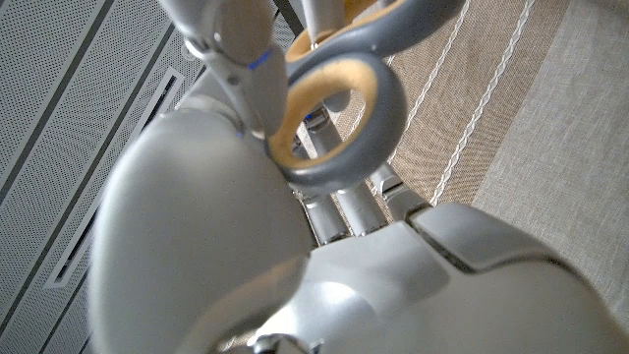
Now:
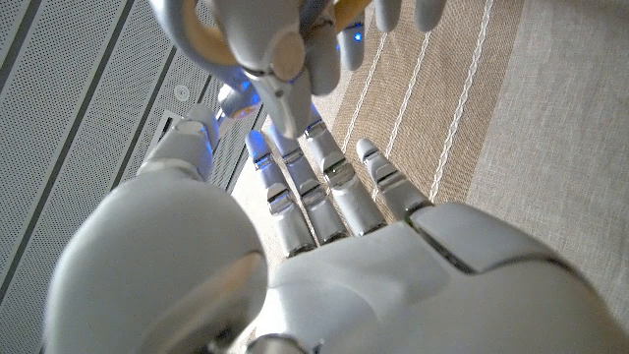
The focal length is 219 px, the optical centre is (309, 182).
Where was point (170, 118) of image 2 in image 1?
[174, 77]
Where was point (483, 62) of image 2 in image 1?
[512, 63]
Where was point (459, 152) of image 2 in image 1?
[472, 155]
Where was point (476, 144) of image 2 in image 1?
[491, 148]
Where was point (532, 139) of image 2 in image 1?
[551, 152]
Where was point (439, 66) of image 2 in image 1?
[465, 61]
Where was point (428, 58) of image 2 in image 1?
[455, 51]
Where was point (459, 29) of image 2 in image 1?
[493, 25]
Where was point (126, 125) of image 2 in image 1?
[127, 76]
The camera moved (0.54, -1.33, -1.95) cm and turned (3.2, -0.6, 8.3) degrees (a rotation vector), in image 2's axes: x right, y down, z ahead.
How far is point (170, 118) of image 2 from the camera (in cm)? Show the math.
In image 1: (174, 77)
Lens distortion: small, but non-square pixels can throw off triangulation
Depth ~ 112.6 cm
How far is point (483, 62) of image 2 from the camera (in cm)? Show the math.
In image 1: (512, 63)
Lens distortion: small, but non-square pixels can throw off triangulation
Depth ~ 43.4 cm
